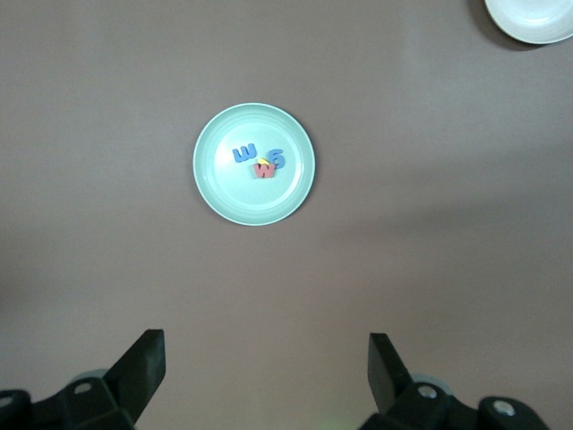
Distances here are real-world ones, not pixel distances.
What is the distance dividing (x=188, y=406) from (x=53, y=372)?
267mm

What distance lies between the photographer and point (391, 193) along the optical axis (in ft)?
1.973

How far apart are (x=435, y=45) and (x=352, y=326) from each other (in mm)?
504

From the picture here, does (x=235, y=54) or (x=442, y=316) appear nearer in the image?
(x=235, y=54)

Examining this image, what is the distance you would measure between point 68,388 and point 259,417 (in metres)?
0.668

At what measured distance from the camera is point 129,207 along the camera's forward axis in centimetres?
60.7

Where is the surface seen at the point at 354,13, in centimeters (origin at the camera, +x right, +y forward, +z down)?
(10.5, 55.2, -32.8)

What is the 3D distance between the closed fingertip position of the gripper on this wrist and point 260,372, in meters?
0.550

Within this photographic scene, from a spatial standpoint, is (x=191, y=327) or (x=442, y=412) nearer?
(x=442, y=412)

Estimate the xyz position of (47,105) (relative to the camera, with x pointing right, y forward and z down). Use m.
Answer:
(-0.407, 0.578, -0.191)

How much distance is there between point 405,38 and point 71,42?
544 millimetres

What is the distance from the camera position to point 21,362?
659 millimetres

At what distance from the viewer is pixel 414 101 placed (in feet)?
1.884

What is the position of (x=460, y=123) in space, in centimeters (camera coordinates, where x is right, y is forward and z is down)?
(28.8, 58.0, -16.1)

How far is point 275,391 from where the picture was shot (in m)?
0.669

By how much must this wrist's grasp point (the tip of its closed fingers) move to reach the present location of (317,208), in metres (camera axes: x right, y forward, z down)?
(0.059, 0.442, -0.080)

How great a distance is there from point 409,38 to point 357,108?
136 mm

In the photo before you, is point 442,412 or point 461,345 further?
point 461,345

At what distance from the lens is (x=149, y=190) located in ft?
1.974

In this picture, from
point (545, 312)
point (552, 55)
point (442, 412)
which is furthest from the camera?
point (545, 312)

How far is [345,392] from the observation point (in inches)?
26.33

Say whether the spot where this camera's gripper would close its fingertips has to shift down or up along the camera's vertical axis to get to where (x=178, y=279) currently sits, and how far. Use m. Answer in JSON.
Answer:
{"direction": "down", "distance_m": 0.047}

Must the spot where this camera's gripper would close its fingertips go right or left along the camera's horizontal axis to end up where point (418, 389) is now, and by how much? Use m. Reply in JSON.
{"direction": "right", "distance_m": 0.050}

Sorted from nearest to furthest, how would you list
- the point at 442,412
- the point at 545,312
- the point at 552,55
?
the point at 442,412 < the point at 552,55 < the point at 545,312

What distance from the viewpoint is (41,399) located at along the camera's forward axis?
67.3 cm

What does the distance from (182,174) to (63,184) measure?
0.211m

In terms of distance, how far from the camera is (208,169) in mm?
583
